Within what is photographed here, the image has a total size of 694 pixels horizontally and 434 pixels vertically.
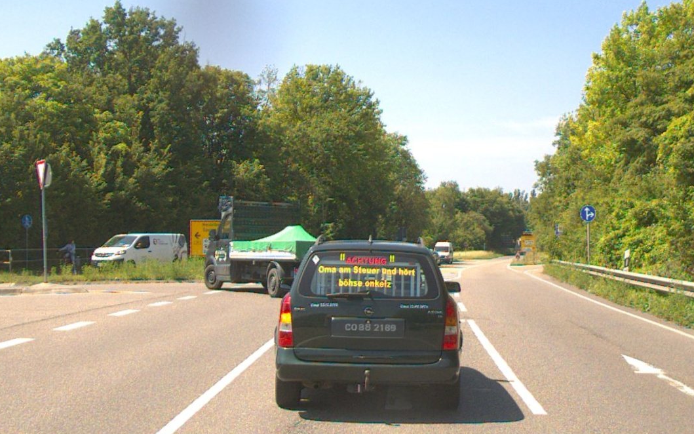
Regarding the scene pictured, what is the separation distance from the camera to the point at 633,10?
53228 millimetres

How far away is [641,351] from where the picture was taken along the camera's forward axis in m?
14.6

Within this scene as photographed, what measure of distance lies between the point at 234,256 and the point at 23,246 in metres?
27.6

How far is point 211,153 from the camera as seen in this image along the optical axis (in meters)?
74.5

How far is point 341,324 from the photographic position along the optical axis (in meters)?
8.70

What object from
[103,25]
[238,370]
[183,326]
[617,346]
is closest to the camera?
[238,370]

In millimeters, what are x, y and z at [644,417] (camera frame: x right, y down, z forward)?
(2593, 1663, 9090)

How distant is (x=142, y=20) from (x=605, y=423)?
60311 mm

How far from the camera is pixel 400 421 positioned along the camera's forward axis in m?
8.75

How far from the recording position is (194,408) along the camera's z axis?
9252mm

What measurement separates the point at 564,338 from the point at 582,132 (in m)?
46.1

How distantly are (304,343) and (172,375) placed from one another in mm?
3063

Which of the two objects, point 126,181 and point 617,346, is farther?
point 126,181

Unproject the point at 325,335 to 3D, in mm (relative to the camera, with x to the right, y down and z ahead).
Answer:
(-178, 931, 8711)

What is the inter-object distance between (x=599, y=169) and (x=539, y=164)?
85.7 ft

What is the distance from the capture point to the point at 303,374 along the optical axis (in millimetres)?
8685

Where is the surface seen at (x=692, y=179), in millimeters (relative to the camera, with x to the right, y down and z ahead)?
(10944, -1116, 33030)

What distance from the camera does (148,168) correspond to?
202 feet

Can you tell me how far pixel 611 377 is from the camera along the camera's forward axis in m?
11.7

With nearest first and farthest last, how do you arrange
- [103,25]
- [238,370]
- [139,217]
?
[238,370]
[139,217]
[103,25]

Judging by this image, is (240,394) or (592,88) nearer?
(240,394)

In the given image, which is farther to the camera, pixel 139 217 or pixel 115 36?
pixel 115 36

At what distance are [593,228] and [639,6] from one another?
42.6ft
